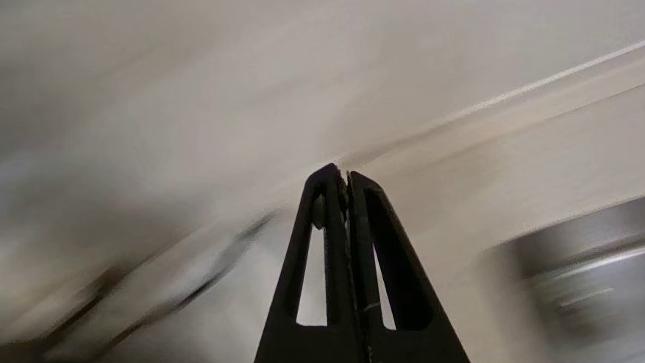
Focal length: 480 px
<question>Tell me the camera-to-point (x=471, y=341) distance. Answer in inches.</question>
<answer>14.5</answer>
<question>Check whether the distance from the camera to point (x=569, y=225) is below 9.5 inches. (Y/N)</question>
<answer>N</answer>
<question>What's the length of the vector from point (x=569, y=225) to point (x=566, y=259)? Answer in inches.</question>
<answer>1.0</answer>
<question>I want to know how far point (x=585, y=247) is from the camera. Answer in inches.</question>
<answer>14.3</answer>
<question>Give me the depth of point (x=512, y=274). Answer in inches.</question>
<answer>14.7</answer>
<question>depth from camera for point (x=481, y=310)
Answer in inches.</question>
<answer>14.7</answer>
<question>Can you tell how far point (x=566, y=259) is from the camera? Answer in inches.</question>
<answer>14.4</answer>
